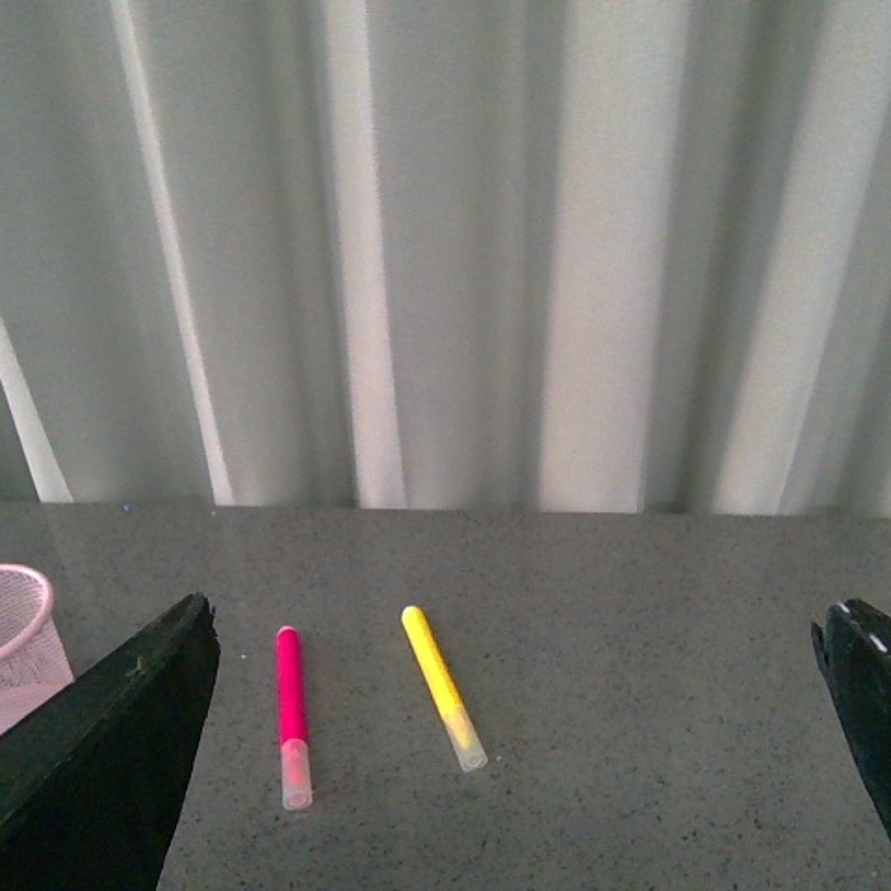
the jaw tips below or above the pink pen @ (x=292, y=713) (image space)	Above.
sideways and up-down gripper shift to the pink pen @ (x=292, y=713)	10.1cm left / 28.5cm down.
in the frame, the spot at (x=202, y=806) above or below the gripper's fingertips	Below.
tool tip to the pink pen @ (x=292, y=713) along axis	22.8cm.
